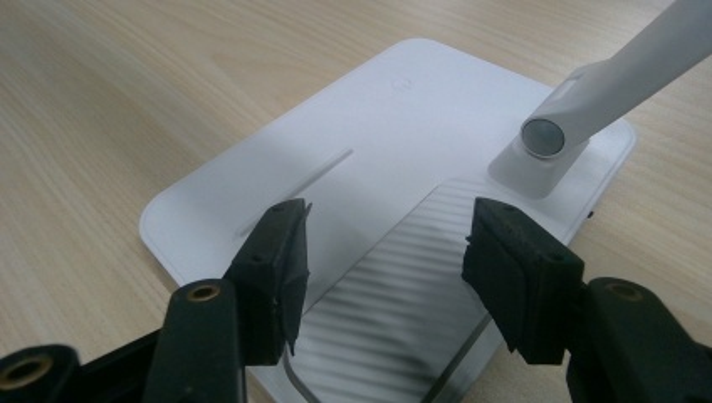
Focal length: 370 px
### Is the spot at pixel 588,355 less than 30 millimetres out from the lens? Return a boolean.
false

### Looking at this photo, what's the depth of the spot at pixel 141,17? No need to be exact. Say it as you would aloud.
two hundred forty millimetres

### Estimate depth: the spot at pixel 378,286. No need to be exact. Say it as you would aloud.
one hundred eight millimetres

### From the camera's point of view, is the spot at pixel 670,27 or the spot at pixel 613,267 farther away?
the spot at pixel 613,267

